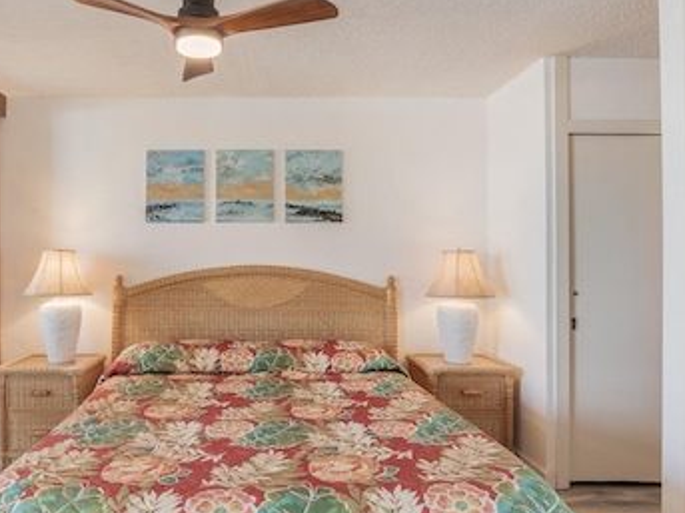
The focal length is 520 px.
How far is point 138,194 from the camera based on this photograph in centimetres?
342

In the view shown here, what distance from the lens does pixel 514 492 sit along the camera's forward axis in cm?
159

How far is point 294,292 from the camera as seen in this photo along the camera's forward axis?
353 centimetres

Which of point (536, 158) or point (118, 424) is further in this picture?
point (536, 158)

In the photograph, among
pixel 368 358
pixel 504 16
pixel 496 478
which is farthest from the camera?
pixel 368 358

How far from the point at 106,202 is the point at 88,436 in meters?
2.00

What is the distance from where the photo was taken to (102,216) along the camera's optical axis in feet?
11.1

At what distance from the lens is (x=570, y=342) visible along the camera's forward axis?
123 inches

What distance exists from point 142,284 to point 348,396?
1.67 metres

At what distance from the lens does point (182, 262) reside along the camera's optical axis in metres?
3.46

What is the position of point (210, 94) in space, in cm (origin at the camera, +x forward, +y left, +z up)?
(347, 92, 110)

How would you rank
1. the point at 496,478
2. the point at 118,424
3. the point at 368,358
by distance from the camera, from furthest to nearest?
1. the point at 368,358
2. the point at 118,424
3. the point at 496,478

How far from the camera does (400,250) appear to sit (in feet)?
12.3

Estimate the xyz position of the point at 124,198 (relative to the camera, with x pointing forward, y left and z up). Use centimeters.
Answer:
(340, 151, 40)

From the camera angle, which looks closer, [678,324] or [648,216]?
[678,324]

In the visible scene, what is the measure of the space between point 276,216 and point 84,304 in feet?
4.76

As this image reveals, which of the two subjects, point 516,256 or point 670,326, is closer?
point 670,326

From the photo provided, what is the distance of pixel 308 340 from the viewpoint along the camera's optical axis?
11.2 feet

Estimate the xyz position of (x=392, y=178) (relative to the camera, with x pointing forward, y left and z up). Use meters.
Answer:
(3.74, -0.31, 0.54)

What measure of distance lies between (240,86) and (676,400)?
9.08 ft

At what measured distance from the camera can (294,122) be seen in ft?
11.9

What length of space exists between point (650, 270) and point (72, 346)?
11.1 feet

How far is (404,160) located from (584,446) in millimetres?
2031
